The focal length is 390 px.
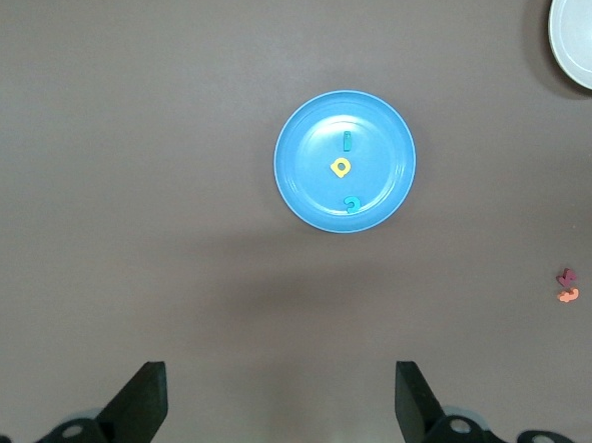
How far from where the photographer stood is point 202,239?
579mm

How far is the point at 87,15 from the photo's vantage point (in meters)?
0.52

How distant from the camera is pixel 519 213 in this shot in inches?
22.70

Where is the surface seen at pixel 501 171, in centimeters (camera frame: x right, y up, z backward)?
(30.4, 7.4, -56.5)

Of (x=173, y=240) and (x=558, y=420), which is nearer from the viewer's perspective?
(x=173, y=240)

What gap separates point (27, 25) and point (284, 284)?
49.7 cm

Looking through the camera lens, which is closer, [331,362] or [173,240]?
[173,240]

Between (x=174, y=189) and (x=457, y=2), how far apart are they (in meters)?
0.47

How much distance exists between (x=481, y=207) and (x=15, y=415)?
0.81m

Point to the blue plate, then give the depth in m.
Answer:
(298, 179), 0.555 m

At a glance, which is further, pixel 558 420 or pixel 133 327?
pixel 558 420

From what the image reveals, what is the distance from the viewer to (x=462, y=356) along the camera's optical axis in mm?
619

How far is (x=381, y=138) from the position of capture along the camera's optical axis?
545mm

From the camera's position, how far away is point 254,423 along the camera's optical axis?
2.098 ft

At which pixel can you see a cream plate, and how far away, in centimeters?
(583, 39), 52.4 centimeters

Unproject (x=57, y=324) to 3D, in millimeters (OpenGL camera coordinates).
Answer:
(-368, -160, -605)

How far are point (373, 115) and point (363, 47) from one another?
0.306 feet

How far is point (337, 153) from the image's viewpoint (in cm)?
55.0

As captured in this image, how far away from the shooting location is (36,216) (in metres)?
0.57
